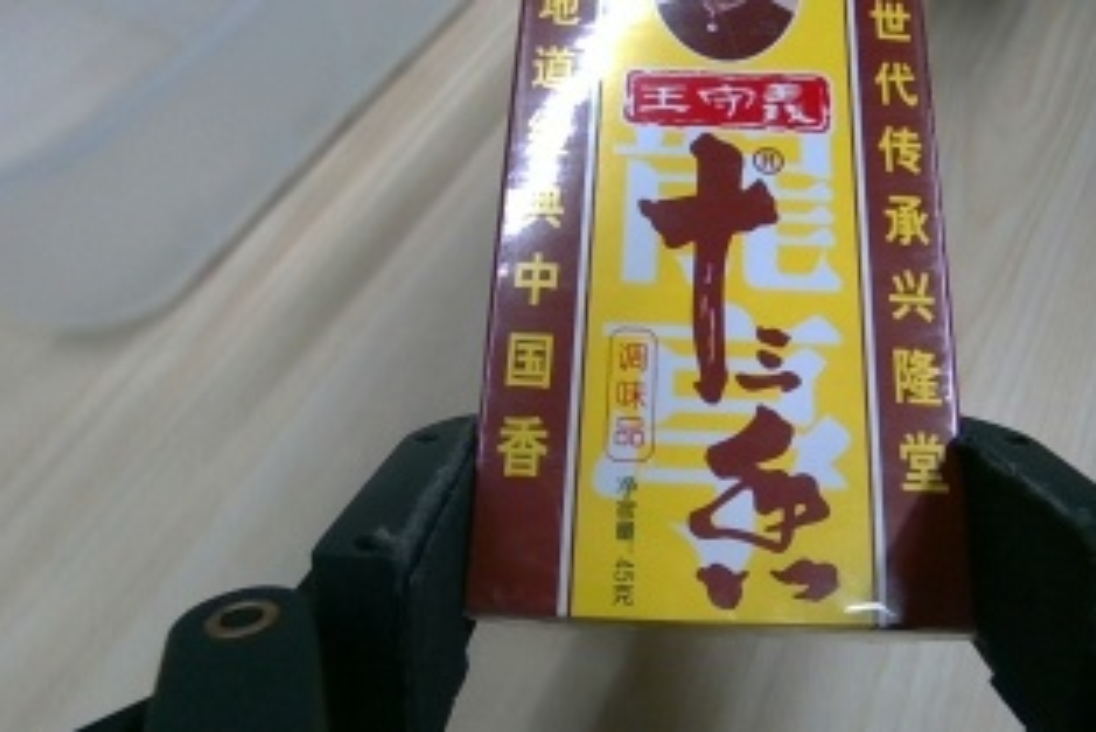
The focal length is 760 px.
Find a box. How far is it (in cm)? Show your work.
Position in the image: (719, 425)
Edges: (491, 315), (947, 315)
Apparent size = 947 - 491 = 456 px
Physical size ≈ 5.4 cm
Depth = focal length * physical size / apparent size = 760 * 5.4 / 456 = 9.0 cm
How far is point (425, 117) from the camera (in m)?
0.196
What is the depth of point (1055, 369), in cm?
18.4
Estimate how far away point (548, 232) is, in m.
0.094
